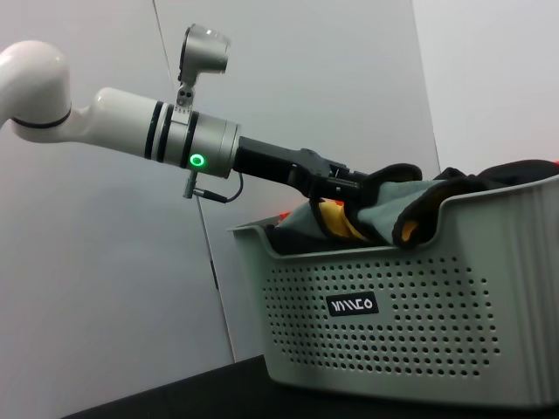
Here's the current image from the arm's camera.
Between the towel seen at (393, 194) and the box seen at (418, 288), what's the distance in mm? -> 91 millimetres
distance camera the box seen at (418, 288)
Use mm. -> 489 millimetres
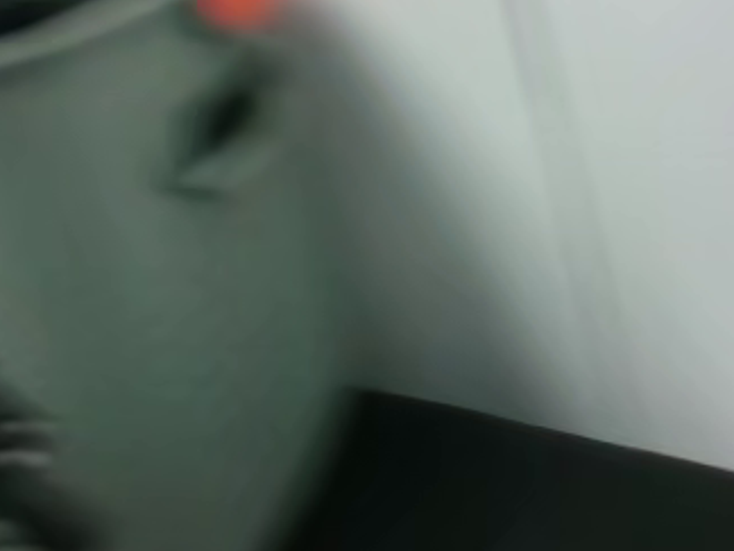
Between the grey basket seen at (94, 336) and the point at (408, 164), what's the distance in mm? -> 211 millimetres
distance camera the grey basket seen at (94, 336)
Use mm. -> 458 millimetres
